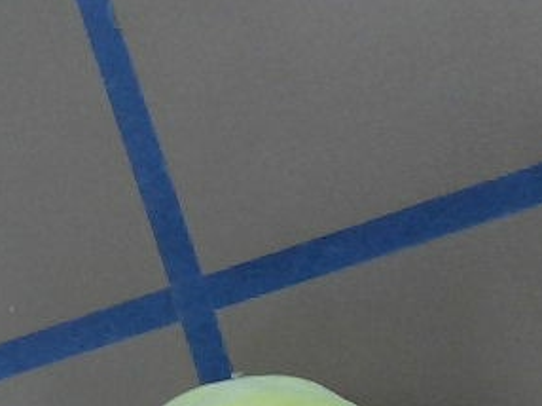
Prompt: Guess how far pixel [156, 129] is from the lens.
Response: 0.246 m

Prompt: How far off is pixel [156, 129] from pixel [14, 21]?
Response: 0.056 m

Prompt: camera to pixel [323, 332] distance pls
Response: 0.234 m

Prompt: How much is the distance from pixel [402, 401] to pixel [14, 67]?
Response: 0.146 m

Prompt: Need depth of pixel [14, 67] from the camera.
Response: 0.255 m

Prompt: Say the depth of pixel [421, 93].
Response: 0.233 m

